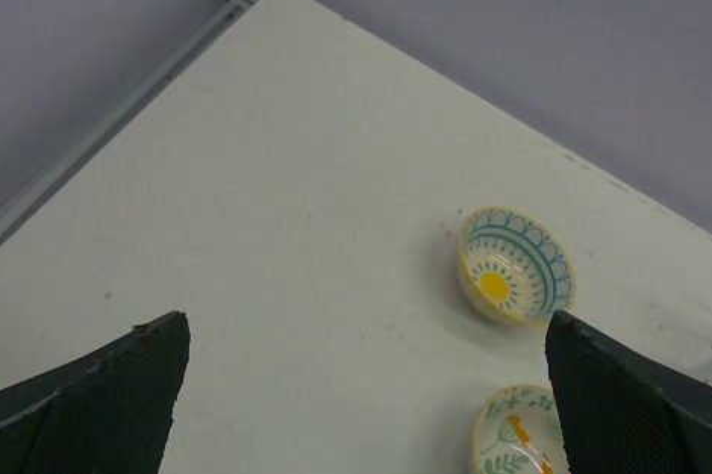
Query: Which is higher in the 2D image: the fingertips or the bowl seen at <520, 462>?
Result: The fingertips.
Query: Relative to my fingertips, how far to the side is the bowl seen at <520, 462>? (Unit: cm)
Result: Right: 11.1 centimeters.
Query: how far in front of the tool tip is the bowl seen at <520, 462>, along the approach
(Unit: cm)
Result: ~11.1 centimeters.
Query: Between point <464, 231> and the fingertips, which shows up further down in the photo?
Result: The fingertips.
